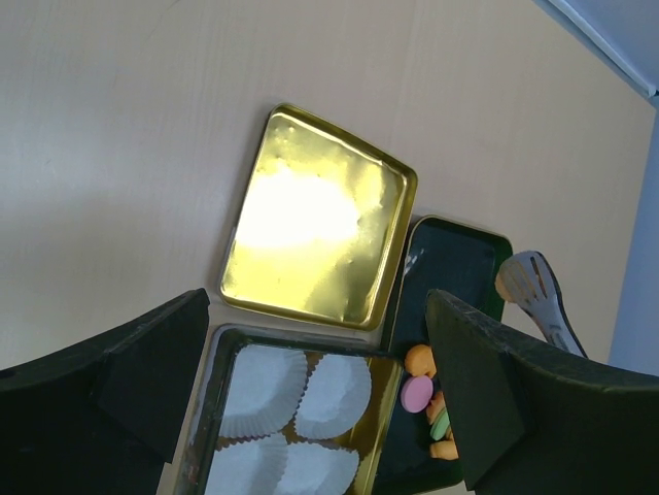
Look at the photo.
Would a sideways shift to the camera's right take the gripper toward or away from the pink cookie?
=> Toward
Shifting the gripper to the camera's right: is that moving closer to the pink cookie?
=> Yes
